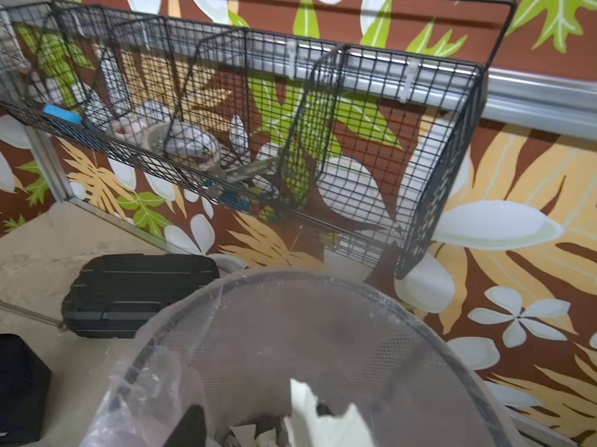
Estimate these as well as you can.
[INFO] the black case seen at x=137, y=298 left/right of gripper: left
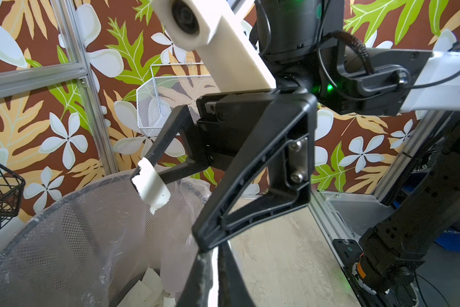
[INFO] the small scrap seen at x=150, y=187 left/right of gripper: left
